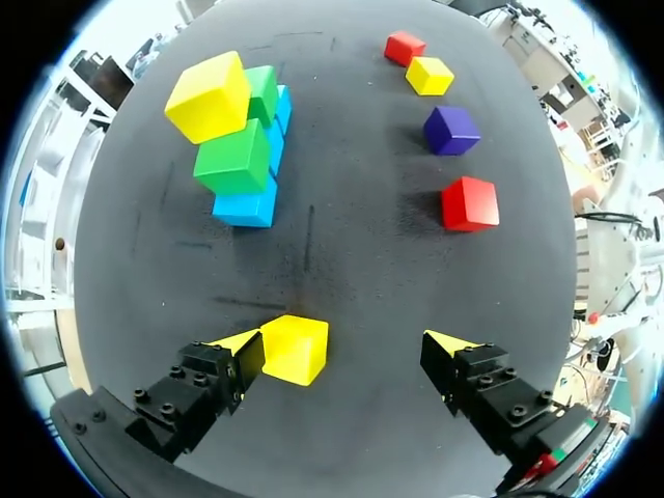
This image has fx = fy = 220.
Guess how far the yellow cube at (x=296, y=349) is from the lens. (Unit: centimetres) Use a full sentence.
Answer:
The distance from the camera to the yellow cube at (x=296, y=349) comes out to 10.1 cm.
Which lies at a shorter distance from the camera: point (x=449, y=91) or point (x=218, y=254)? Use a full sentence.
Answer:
Of point (x=449, y=91) and point (x=218, y=254), the shallower in depth is point (x=218, y=254).
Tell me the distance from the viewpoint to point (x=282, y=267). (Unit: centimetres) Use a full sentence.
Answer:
From the lens, point (x=282, y=267) is about 13.7 cm away.
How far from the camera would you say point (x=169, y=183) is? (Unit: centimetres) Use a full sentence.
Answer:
The distance between the lens and point (x=169, y=183) is 13.7 cm.
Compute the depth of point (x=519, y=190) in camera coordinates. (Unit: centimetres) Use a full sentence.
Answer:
The distance from the camera to point (x=519, y=190) comes out to 15.5 cm.
